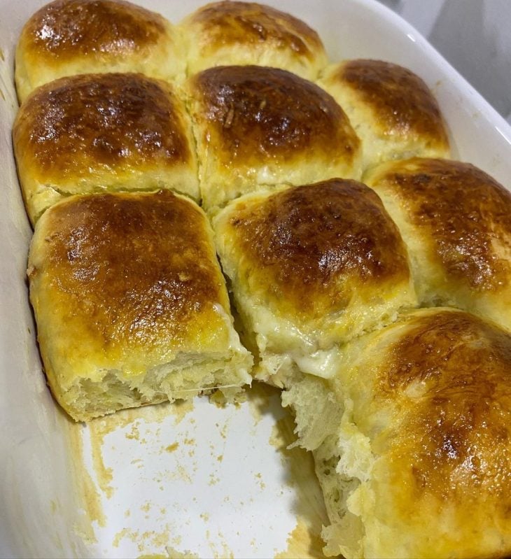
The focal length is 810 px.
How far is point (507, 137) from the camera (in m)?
0.357
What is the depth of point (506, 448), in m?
0.252
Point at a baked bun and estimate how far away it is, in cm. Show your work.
Pixel: (131, 303)
Edge pixels: (80, 196), (175, 398)
Size in the image = sqrt((175 - 80)^2 + (398 - 196)^2) = 223 px
Physical size: about 7.8 cm
Distance from the camera = focal length * physical size / size in the image = 810 * 7.8 / 223 = 28.3 cm
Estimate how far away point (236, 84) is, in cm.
32.8
